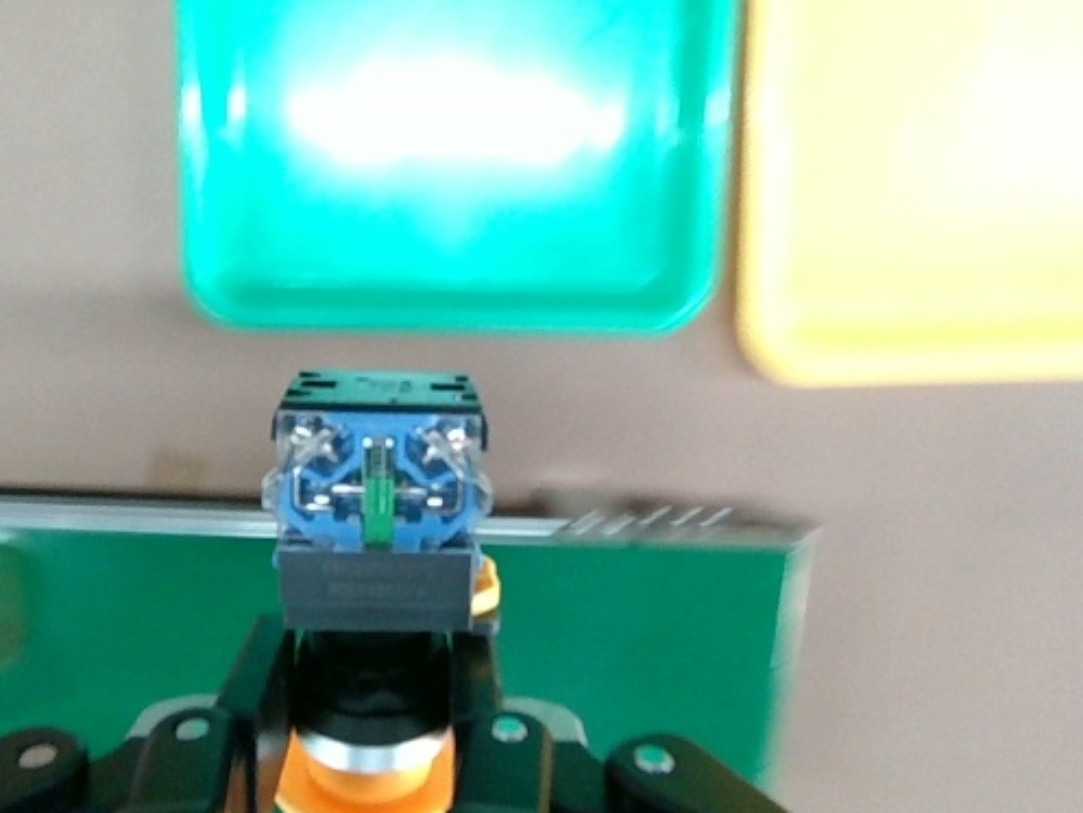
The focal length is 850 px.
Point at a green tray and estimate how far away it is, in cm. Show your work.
Position in the image: (458, 42)
Opposite edges: (179, 82), (731, 82)
Apparent size = 731 − 179 = 552 px
Real size ≈ 25.1 cm
Distance = focal length × real size / apparent size = 850 × 25.1 / 552 = 38.7 cm
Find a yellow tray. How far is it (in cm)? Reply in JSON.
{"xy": [933, 227], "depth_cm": 42.3}
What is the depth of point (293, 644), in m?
0.15
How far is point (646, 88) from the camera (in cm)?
40.8
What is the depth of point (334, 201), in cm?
41.5
